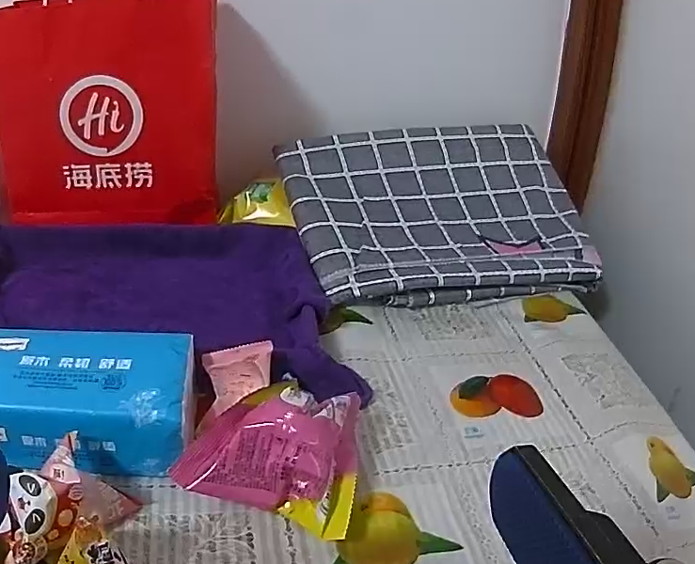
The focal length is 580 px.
For this image, is the camera closer to point 630,374 or not, when compared with point 533,284? yes
Let me know the depth of point 323,471. (Unit: millimeters) No need to be exact. Write numbers in words. three hundred twenty-seven millimetres
what is distance of point 665,114 to the camera
(Unit: millimeters) No need to be exact. Write numbers in words. six hundred millimetres
